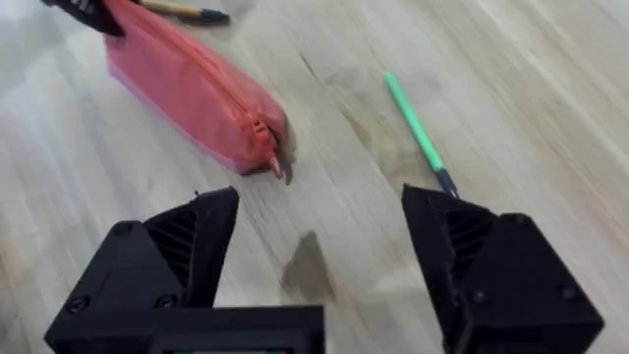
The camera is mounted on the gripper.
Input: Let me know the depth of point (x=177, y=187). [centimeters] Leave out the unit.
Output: 37.8
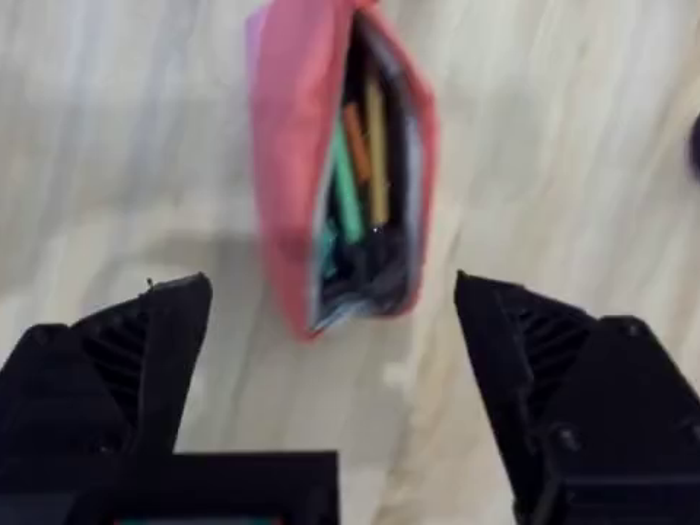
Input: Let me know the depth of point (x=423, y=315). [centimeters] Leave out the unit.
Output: 42.2
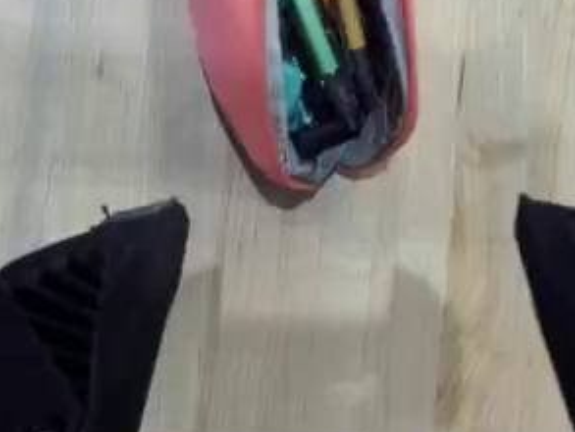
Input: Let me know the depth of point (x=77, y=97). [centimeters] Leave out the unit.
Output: 41.0
